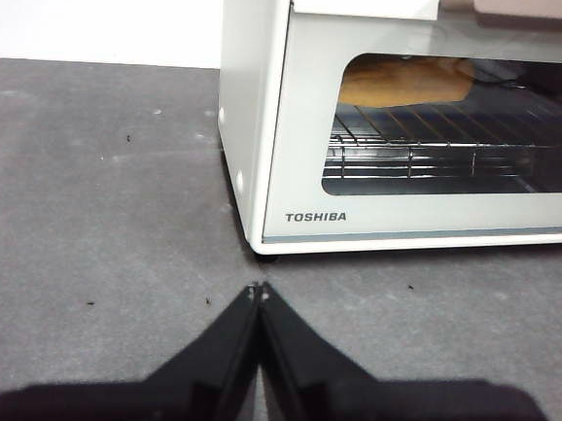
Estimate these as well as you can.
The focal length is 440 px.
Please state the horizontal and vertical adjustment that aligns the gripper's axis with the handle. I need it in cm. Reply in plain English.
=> 10.5 centimeters to the right and 8.6 centimeters up, then it's aligned.
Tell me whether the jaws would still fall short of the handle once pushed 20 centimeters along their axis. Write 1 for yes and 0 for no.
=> 0
